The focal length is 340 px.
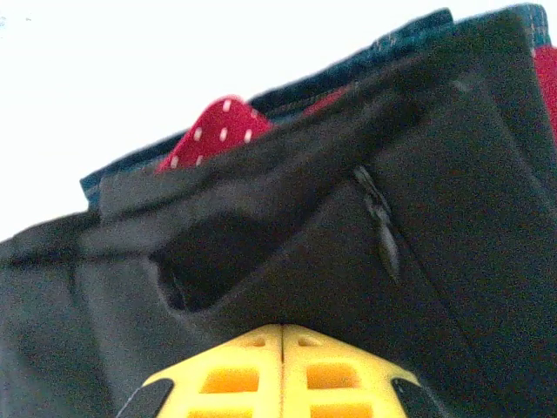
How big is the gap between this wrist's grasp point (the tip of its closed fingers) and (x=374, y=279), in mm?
31

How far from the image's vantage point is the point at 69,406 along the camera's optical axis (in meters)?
0.129

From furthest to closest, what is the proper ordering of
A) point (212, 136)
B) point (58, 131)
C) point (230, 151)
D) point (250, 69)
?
point (58, 131) → point (250, 69) → point (212, 136) → point (230, 151)

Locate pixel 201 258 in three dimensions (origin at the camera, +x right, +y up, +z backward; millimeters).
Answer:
(-25, -15, -112)

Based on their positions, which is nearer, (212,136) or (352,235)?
(352,235)

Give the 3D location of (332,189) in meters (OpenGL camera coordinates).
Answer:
(0.014, 0.006, -0.093)

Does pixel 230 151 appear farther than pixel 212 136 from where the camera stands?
No

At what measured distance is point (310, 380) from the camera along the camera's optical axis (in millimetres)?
70

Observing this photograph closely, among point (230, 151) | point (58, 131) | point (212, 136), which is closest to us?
point (230, 151)

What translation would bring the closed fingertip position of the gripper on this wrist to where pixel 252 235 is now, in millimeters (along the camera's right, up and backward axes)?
(-9, 28, -11)

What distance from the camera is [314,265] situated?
8.7 centimetres

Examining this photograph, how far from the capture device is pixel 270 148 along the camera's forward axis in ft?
0.362

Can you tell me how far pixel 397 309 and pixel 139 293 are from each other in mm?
90

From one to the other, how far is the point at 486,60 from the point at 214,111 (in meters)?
0.102

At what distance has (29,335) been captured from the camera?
0.133m

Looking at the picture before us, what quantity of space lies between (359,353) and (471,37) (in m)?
0.088

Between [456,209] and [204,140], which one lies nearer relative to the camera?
[456,209]

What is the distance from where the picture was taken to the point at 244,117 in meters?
0.146

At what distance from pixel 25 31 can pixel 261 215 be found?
0.257m

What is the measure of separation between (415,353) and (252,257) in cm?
5.2

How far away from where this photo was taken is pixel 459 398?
8.3 cm

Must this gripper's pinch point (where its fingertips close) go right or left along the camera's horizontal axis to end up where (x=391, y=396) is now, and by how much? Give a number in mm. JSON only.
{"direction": "right", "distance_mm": 19}

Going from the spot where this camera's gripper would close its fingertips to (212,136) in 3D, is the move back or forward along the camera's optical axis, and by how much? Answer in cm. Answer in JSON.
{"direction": "forward", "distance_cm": 5.3}

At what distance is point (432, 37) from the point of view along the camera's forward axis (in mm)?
131

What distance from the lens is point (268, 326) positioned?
0.089 meters

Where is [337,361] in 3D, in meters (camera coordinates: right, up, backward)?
(0.012, -0.031, -0.071)

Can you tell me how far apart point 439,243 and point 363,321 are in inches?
1.08
